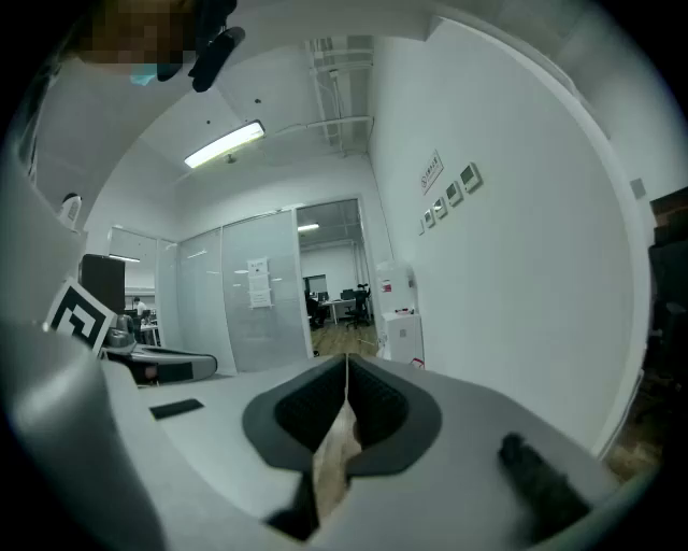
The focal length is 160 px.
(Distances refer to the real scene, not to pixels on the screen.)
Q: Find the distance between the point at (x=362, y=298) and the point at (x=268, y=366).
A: 3.07 m
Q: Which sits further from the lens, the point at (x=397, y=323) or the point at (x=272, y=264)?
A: the point at (x=272, y=264)
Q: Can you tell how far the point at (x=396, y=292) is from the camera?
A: 1.28 m
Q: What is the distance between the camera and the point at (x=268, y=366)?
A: 2.02 m
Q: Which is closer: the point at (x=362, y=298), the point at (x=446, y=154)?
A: the point at (x=446, y=154)
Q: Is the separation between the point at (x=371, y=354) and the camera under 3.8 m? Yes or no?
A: yes
